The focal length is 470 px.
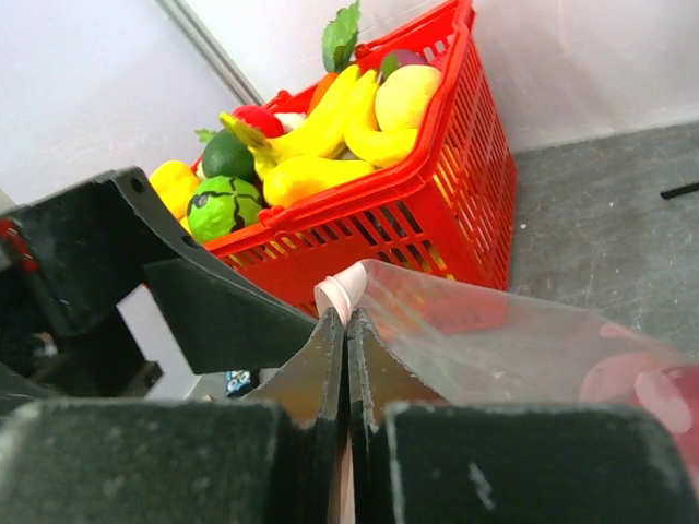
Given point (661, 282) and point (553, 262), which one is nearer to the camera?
point (661, 282)

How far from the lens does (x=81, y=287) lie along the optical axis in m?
0.179

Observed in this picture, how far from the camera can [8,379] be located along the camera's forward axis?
123 mm

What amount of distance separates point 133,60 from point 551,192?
0.683m

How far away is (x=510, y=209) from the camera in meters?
0.566

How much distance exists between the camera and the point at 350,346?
0.110 meters

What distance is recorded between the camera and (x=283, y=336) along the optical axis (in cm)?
20.6

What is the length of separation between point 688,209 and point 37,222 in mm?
531

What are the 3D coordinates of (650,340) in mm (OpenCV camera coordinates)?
(251, 65, 389)

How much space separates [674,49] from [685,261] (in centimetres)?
25.1

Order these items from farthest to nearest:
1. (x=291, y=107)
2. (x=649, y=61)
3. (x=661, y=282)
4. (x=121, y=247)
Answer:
(x=291, y=107) > (x=649, y=61) > (x=661, y=282) > (x=121, y=247)

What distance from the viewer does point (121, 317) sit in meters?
0.208

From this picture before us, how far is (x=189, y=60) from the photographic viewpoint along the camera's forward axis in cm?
84.3

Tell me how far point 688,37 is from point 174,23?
0.765m

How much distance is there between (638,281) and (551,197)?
173 mm

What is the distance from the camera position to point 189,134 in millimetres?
842

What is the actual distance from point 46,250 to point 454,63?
35.3cm

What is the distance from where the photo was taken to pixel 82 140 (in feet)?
2.375

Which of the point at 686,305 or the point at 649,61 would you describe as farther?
the point at 649,61

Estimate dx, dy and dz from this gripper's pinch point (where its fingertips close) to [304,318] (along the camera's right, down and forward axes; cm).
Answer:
(-1.8, 0.7, 5.3)

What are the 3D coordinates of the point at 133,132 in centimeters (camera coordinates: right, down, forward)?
(-35.6, -21.4, 77.8)

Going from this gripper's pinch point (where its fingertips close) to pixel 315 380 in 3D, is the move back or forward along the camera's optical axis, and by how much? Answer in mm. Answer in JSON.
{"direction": "back", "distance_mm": 61}

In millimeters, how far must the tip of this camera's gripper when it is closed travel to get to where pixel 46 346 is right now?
113

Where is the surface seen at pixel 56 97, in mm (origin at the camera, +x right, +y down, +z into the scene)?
(-437, -245, 700)

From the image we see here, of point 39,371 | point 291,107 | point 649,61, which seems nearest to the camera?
point 39,371

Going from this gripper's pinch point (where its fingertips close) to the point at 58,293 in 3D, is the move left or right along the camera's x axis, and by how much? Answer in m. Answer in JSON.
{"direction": "left", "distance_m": 0.104}

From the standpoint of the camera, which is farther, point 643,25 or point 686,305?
point 643,25
